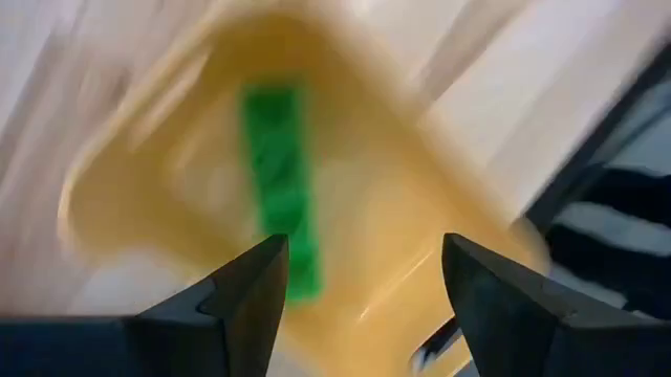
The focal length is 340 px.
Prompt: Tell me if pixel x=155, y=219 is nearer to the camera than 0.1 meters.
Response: no

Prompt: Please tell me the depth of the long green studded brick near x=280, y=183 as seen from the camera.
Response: Looks like 0.205 meters.

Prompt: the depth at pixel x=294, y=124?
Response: The camera is 0.200 meters from pixel x=294, y=124.

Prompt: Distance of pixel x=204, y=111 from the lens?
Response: I'd say 0.205 meters.

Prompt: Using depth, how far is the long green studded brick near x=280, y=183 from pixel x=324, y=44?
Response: 0.089 meters or so.

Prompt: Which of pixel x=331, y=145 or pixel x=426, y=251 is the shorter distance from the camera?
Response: Pixel x=331, y=145 is nearer the lens.

